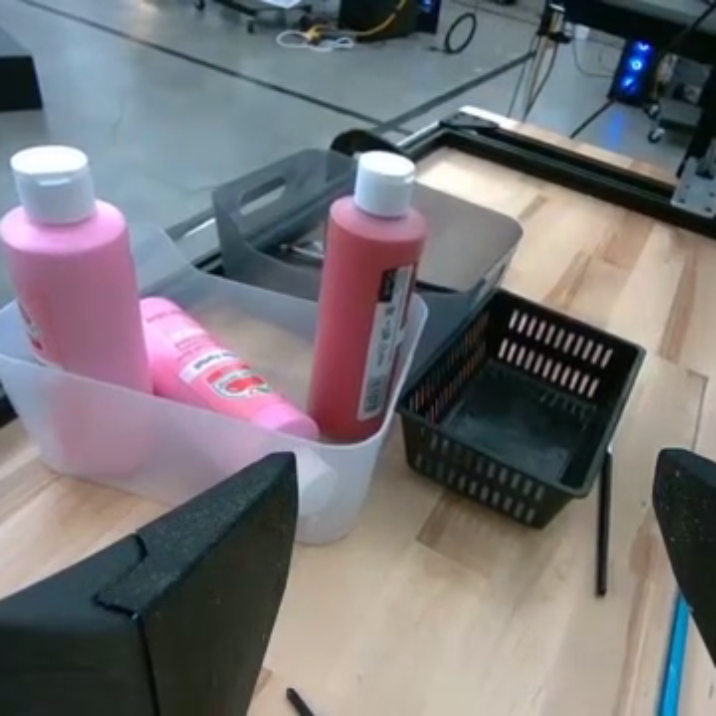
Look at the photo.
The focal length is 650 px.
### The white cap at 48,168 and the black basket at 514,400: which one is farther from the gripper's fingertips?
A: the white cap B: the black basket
B

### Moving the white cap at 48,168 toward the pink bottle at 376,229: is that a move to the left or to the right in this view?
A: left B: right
B

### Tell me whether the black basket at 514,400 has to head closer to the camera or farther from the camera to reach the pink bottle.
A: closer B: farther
A

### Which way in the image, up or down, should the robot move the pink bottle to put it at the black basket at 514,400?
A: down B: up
A

